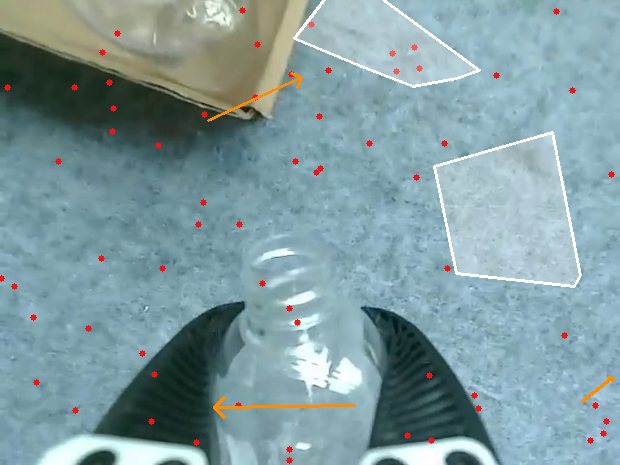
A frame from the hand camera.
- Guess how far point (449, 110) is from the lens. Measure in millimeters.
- 183 mm.
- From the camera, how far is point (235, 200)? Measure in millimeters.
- 180 mm.
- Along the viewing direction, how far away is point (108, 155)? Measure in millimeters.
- 171 mm.
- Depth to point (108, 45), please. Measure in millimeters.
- 161 mm.
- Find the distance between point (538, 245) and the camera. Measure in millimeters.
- 201 mm.
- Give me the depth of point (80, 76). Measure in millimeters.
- 164 mm.
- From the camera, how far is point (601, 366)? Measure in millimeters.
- 219 mm.
